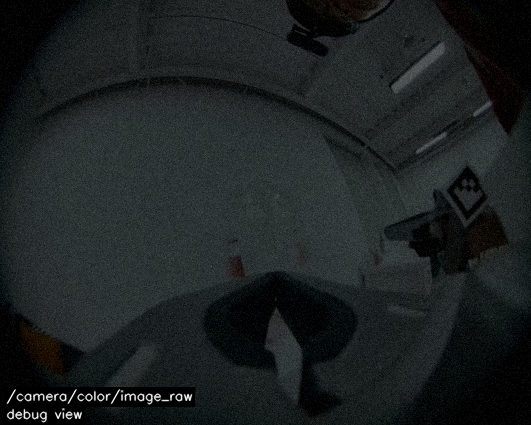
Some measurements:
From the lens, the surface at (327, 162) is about 1.3m away.
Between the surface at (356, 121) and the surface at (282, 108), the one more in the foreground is the surface at (282, 108).
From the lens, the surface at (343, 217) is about 1.0m away.
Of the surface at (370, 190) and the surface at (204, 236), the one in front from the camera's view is the surface at (204, 236).
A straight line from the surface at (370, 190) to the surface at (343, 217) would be 1.7m long.
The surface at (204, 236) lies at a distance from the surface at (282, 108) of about 1.8m.
